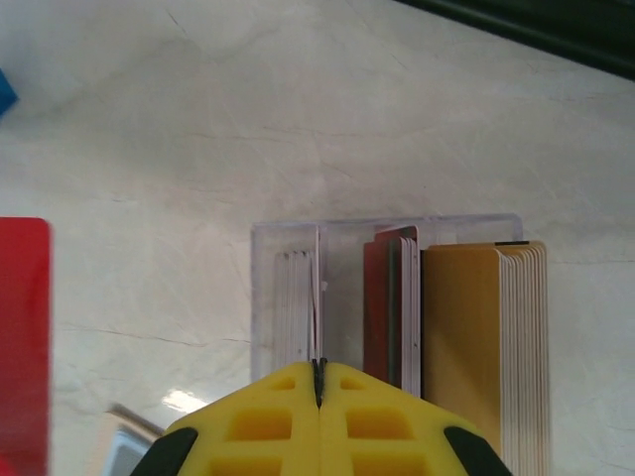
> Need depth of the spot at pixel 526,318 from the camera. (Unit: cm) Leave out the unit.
11
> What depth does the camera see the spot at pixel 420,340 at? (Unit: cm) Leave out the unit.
13
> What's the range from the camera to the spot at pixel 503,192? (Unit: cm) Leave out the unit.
18
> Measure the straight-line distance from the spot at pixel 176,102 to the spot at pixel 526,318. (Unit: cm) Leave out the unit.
21
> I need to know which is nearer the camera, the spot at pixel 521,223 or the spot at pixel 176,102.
spot at pixel 521,223
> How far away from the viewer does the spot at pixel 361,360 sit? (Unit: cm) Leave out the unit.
19
